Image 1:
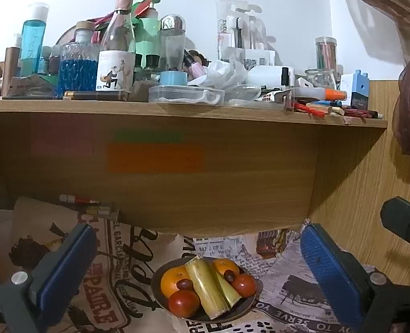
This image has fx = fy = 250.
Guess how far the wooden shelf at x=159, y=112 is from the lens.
About 280mm from the camera.
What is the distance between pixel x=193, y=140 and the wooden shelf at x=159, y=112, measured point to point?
It's about 242mm.
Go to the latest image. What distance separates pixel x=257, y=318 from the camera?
356mm.
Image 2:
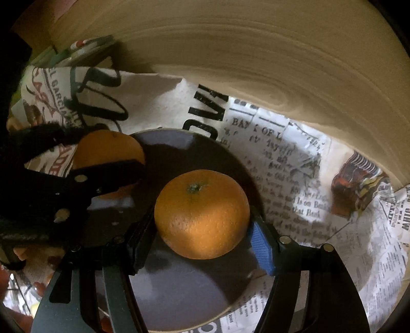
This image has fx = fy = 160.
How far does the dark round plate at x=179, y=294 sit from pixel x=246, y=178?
~112mm
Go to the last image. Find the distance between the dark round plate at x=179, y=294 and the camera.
The dark round plate at x=179, y=294 sits about 94mm away.
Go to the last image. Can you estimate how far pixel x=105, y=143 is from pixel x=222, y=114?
They're about 128mm apart.
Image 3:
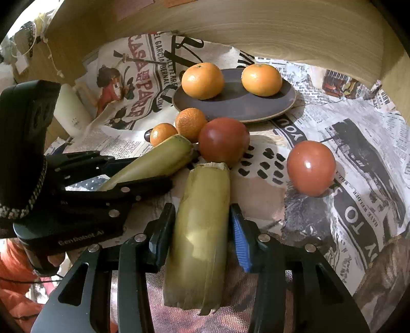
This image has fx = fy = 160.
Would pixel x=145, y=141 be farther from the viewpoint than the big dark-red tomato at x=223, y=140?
yes
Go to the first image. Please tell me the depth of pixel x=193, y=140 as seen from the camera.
It's 520mm away.
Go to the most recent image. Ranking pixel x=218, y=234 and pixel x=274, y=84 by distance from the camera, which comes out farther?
Pixel x=274, y=84, it's more distant.
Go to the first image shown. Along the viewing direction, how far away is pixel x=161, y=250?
It's roughly 496mm from the lens.
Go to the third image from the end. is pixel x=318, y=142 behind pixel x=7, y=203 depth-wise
yes
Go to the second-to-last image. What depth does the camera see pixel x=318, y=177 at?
I'd estimate 151mm.
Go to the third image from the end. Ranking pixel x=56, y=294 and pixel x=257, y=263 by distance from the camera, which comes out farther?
That's pixel x=257, y=263.
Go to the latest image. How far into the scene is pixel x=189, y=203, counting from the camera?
It's 102mm away.
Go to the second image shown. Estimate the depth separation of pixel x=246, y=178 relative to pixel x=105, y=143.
The gap is 26mm.
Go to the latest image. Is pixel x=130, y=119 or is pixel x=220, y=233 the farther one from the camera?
I'd go with pixel x=130, y=119.
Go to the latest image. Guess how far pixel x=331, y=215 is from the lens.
Roughly 95mm.
